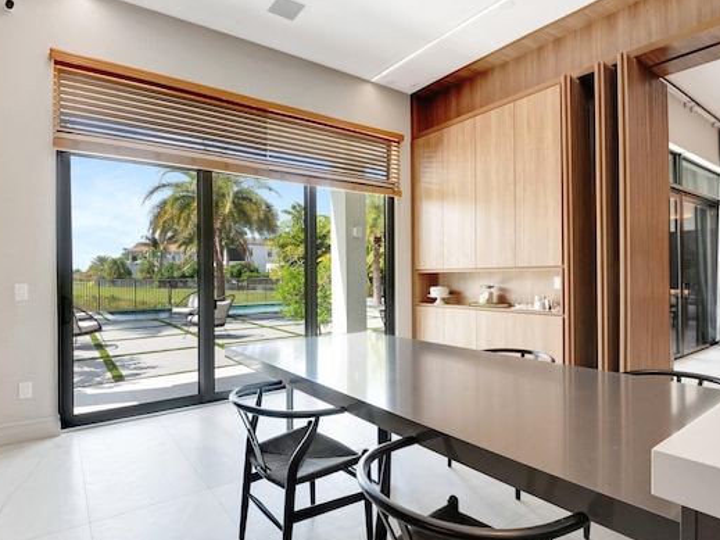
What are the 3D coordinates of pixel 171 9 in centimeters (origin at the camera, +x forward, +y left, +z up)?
(358, 154, 212)

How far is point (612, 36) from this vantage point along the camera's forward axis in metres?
3.84

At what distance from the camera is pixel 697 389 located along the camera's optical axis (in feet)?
5.78

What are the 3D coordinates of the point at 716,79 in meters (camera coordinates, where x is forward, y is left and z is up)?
(5.22, -3.94, 2.11)

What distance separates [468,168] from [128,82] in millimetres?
3305

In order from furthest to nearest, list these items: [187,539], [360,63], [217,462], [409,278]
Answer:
[409,278] → [360,63] → [217,462] → [187,539]

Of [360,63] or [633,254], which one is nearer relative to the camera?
[633,254]

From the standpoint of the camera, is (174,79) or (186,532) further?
(174,79)

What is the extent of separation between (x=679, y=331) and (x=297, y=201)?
5.48 meters

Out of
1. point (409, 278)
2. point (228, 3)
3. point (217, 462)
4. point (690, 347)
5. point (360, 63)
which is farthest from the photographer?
point (690, 347)

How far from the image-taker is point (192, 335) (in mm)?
4025

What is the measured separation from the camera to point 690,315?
22.2ft

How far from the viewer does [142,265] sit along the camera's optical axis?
3743 mm

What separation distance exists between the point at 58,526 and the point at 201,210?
2.62 metres

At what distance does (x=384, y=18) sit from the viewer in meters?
3.79

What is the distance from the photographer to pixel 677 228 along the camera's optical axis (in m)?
6.54

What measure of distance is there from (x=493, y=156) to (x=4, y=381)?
4552 millimetres

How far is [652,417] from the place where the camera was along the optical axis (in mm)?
1423

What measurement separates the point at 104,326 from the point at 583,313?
4101 millimetres

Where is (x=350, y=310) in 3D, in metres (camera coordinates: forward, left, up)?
(5.16, 0.12, -0.46)

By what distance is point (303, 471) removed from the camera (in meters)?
1.80

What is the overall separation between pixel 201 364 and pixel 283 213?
1.68 meters
